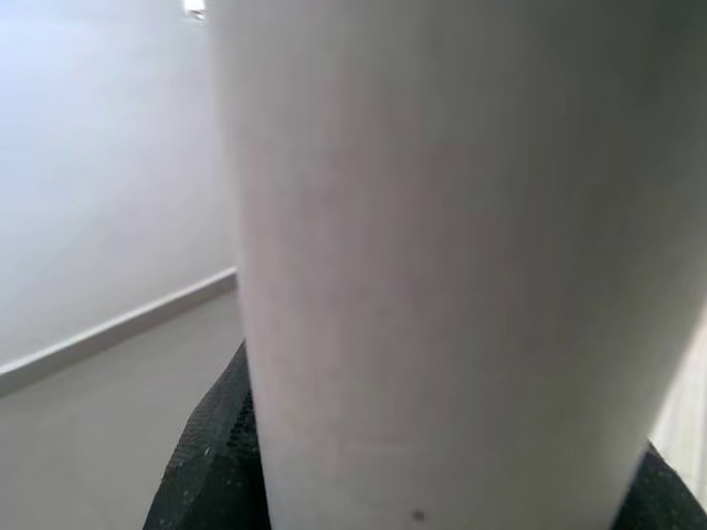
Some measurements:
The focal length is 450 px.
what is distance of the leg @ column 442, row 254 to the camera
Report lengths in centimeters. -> I'd estimate 5.2 cm.
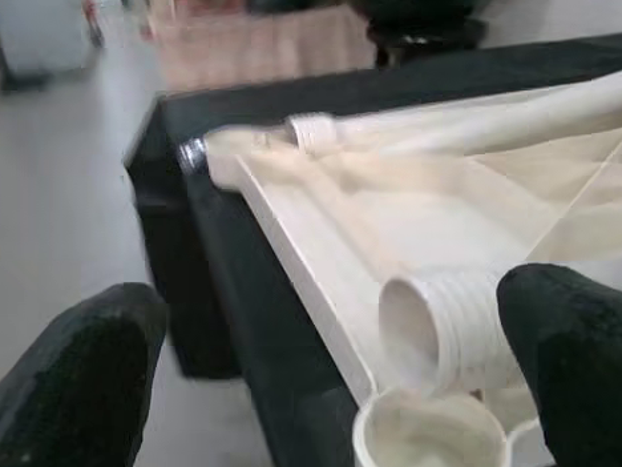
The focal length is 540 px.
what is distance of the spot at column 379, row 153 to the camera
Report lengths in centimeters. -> I'd estimate 44.3 cm.
